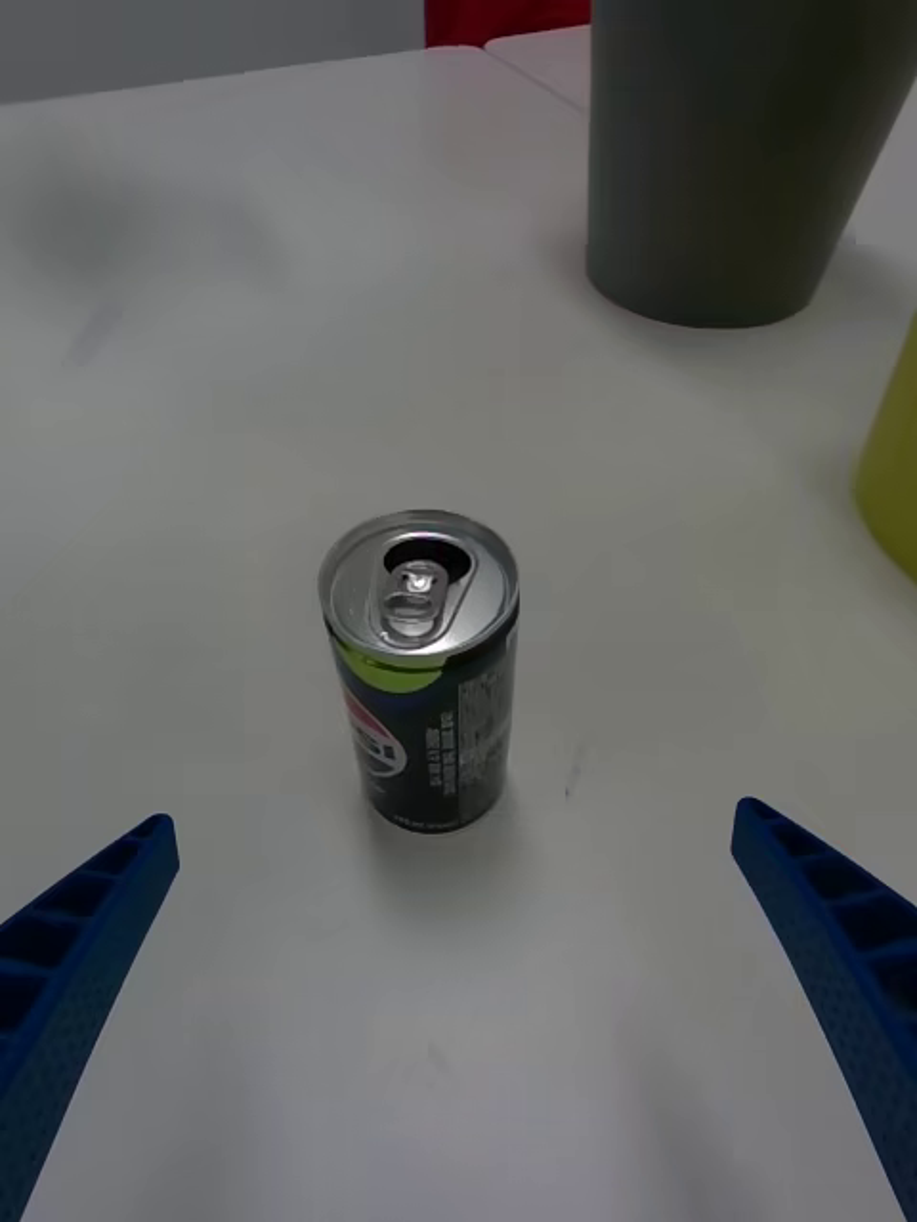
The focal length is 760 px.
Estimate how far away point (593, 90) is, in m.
0.43
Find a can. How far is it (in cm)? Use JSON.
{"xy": [421, 634], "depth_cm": 18.2}
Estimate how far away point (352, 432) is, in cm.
39.5
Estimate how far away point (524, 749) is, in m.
0.27
